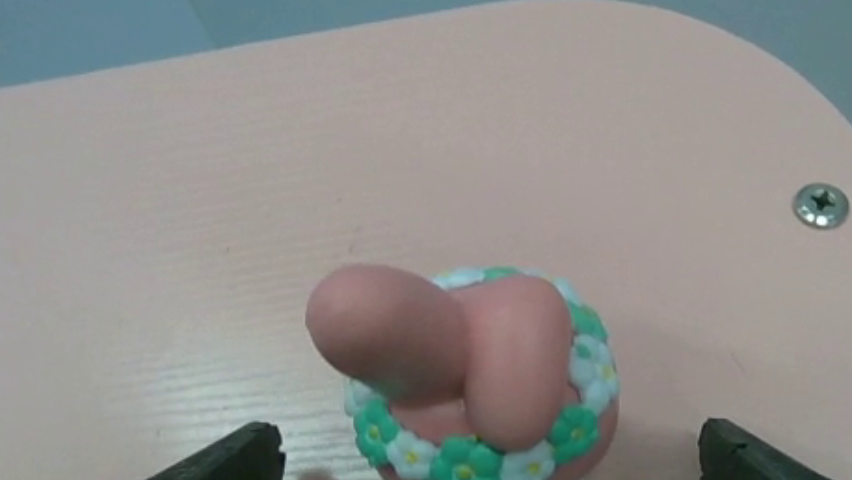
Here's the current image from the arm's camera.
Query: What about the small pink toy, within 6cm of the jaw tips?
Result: Yes.
